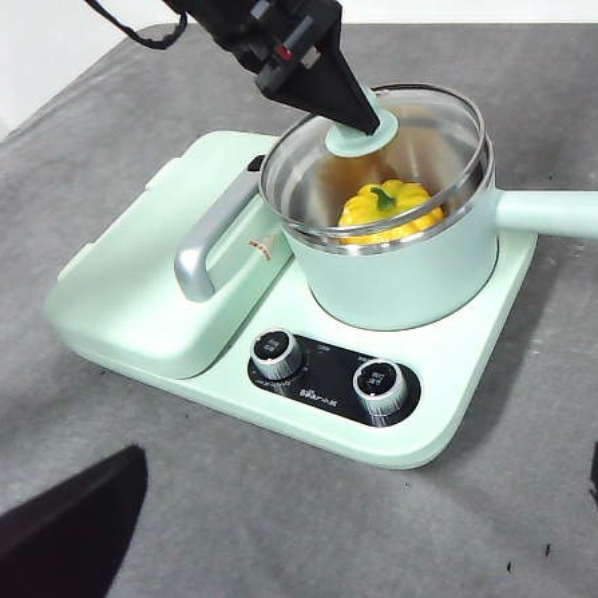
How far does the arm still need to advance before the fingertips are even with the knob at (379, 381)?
24.8 cm
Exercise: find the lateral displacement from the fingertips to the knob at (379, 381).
Right by 0.7 cm
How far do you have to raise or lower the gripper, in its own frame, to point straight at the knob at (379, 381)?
Down by 10.9 cm
